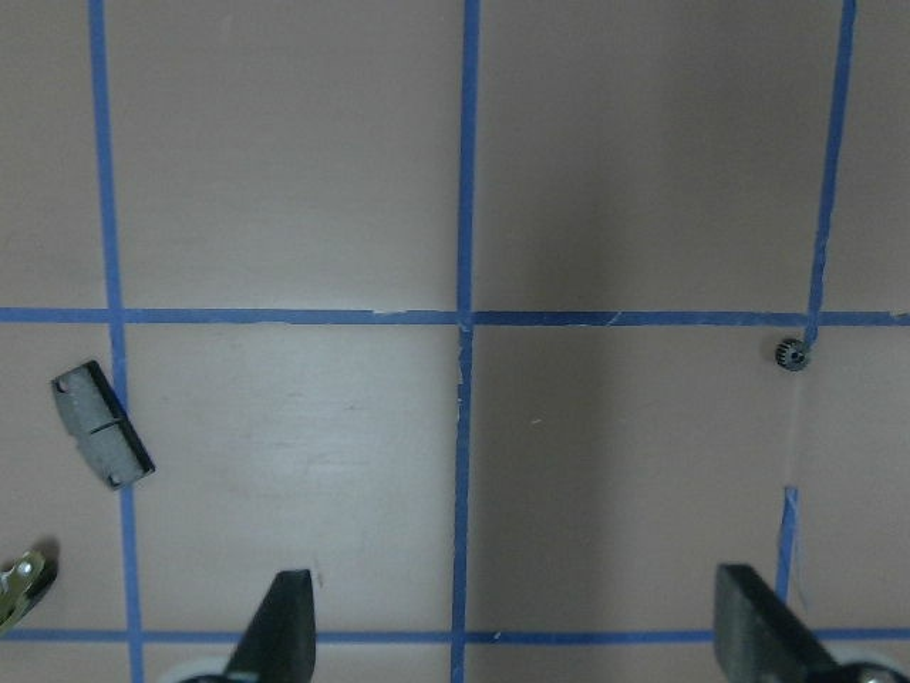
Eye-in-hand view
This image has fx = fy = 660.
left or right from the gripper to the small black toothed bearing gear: right
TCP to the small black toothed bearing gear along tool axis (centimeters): 30.3
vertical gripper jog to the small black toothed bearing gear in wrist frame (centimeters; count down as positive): -1.6
